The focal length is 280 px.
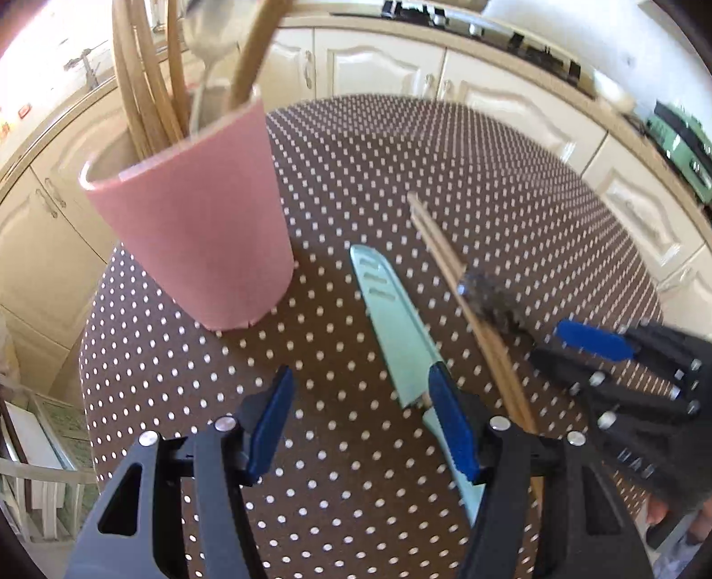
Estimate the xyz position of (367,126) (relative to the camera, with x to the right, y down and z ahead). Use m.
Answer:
(0.012, -0.180, 0.268)

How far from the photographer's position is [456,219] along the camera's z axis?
205 mm

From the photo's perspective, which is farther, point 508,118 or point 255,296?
point 508,118

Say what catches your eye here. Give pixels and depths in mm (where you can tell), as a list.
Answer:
- pink holder (195, 223): 83 mm
- pale green knife (393, 327): 157 mm
- metal spoon (208, 47)

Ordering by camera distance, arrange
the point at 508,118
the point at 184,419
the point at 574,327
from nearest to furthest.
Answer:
the point at 184,419
the point at 574,327
the point at 508,118

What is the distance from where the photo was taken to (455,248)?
0.190m

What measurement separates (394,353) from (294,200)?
0.137 metres

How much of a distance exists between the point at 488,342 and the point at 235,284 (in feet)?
0.482

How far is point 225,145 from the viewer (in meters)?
0.073

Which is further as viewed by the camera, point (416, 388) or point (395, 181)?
point (395, 181)

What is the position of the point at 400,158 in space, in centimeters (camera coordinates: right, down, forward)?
(4.2, -12.5, 24.0)

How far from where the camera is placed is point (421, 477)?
0.118 meters

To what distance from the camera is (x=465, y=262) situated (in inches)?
7.26

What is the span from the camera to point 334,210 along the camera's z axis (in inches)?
7.91

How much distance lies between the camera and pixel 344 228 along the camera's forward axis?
19.3 centimetres

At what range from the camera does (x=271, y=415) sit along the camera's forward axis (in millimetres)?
82

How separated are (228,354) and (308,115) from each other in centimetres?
28.0

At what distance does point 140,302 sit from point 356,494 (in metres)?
0.189
